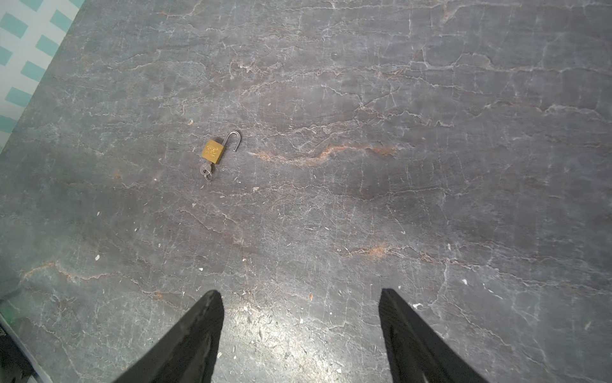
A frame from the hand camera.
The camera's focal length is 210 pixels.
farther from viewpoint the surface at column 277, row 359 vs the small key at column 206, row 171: the small key at column 206, row 171
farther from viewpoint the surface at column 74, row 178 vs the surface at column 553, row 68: the surface at column 74, row 178
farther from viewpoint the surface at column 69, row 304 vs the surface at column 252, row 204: the surface at column 69, row 304
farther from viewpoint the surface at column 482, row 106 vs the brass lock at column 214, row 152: the brass lock at column 214, row 152
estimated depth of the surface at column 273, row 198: 10.1 in
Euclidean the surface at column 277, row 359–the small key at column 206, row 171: 8.6 in
